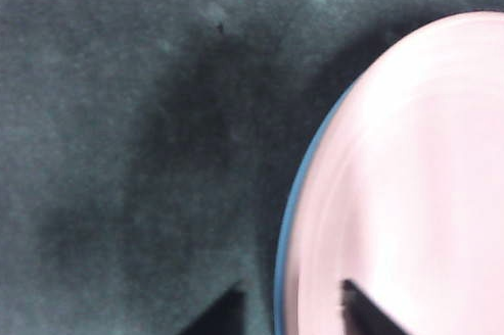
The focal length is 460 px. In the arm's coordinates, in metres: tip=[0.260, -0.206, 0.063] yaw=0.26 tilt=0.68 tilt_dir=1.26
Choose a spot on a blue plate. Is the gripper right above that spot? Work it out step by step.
Blue plate: pixel (284, 246)
Spot straight below the gripper: (282, 294)
Gap right in the picture ~ 0.000 m
Gap up in the picture ~ 0.013 m
Picture right, in the arm's axes = (cos(yaw), sin(yaw)) = (cos(0.26), sin(0.26)) = (0.966, 0.257)
Picture up, in the arm's axes = (-sin(yaw), cos(yaw)) = (-0.257, 0.966)
Move = gap right * picture right + gap up * picture up = 0.000 * (0.966, 0.257) + 0.013 * (-0.257, 0.966) = (-0.003, 0.013) m
New position = tip + move = (0.260, -0.206) + (-0.003, 0.013) = (0.257, -0.193) m
Distance to move = sqrt((-0.003)**2 + 0.013**2) = 0.013 m
Lined up (within 0.02 m)? 0.013 < 0.02, so yes
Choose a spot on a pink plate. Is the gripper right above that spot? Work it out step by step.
Pink plate: pixel (471, 216)
Spot straight below the gripper: (282, 294)
Gap right in the picture ~ 0.094 m
Gap up in the picture ~ 0.030 m
Picture right, in the arm's axes = (cos(yaw), sin(yaw)) = (cos(0.26), sin(0.26)) = (0.966, 0.257)
Picture up, in the arm's axes = (-sin(yaw), cos(yaw)) = (-0.257, 0.966)
Move = gap right * picture right + gap up * picture up = 0.094 * (0.966, 0.257) + 0.030 * (-0.257, 0.966) = (0.083, 0.053) m
New position = tip + move = (0.260, -0.206) + (0.083, 0.053) = (0.343, -0.153) m
Distance to move = sqrt(0.083**2 + 0.053**2) = 0.098 m
Lined up (within 0.02 m)? 0.098 >= 0.02, so no
